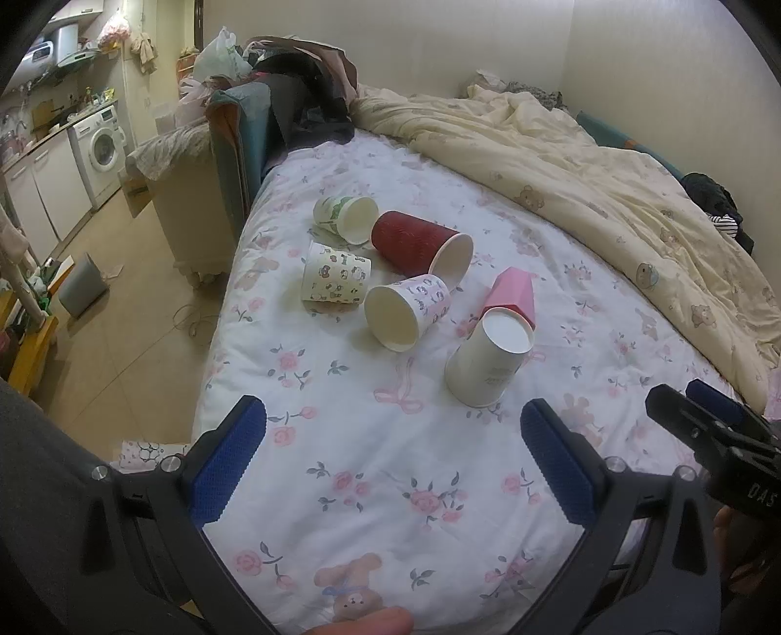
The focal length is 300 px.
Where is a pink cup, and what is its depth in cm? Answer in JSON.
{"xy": [511, 292], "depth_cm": 31.7}
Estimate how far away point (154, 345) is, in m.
0.80
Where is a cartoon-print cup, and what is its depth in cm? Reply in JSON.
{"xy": [402, 309], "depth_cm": 28.1}
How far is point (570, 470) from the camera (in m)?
0.07
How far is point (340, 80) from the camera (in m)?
0.95
